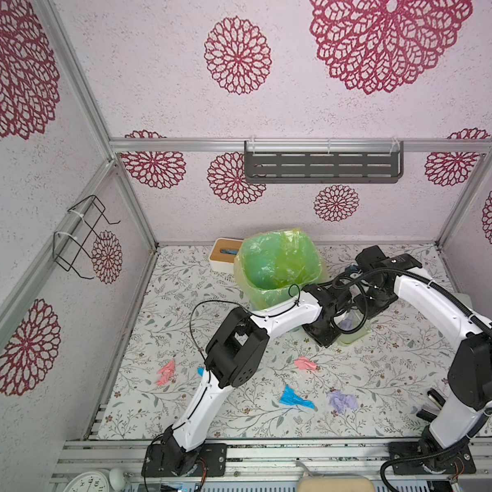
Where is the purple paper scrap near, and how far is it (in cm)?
(340, 400), 83.7 cm
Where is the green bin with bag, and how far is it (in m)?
(272, 267), 0.983 m
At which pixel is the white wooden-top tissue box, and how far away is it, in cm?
(223, 252), 115.3 cm
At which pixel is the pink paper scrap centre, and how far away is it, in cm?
(302, 363), 90.6 cm
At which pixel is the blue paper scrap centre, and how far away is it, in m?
(288, 396), 0.861 m
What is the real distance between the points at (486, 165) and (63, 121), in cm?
122.6
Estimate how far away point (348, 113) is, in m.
0.888
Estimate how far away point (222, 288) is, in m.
1.100
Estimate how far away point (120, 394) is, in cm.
86.2
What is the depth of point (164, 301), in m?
1.062
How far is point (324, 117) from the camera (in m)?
0.897
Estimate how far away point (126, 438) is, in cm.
79.2
